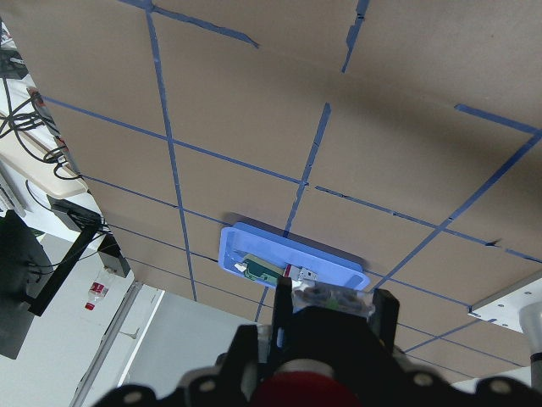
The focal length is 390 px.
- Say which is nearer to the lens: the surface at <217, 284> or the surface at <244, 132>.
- the surface at <244, 132>
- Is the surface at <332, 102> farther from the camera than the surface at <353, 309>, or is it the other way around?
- the surface at <332, 102>
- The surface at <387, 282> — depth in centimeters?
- 87.2 cm
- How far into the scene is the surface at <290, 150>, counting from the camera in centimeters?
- 59.9 cm
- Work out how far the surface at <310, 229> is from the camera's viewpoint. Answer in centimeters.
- 77.8 cm
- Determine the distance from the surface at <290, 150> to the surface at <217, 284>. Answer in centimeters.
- 75.9 cm
